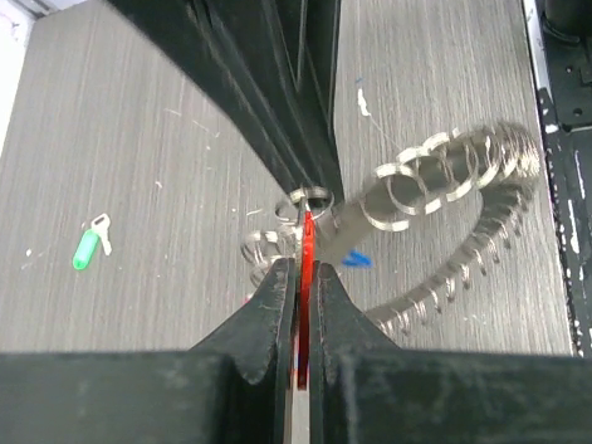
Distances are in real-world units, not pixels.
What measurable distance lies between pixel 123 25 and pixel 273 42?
2.104 feet

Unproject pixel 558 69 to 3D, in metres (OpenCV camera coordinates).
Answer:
(0.214, -0.124, 0.392)

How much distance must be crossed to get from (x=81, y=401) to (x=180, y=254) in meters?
0.497

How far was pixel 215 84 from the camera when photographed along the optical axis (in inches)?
5.40

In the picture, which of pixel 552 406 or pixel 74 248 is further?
pixel 74 248

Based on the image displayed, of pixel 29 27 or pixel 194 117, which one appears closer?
pixel 194 117

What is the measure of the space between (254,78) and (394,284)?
30.3cm

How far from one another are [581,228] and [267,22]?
32.5 centimetres

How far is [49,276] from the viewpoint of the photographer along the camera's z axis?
59.6cm

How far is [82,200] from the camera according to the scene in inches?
24.08

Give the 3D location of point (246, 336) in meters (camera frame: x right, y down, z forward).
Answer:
(-0.009, 0.020, 0.087)

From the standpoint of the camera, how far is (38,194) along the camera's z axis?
65.3cm

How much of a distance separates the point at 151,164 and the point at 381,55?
28.7 centimetres

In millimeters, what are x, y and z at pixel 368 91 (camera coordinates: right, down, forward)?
(71, -127, 476)

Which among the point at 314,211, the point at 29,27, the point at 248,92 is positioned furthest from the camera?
the point at 29,27

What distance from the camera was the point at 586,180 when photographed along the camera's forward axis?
366 millimetres

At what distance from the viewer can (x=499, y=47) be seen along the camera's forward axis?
43.0 cm

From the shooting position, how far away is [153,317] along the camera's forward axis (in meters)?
0.509

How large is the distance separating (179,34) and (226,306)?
37.2 centimetres

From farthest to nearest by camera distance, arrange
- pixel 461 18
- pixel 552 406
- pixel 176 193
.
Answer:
pixel 176 193, pixel 461 18, pixel 552 406

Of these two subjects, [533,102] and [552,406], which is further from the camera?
[533,102]

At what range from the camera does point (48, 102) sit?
706 mm

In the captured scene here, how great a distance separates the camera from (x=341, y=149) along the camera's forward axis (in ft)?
1.544
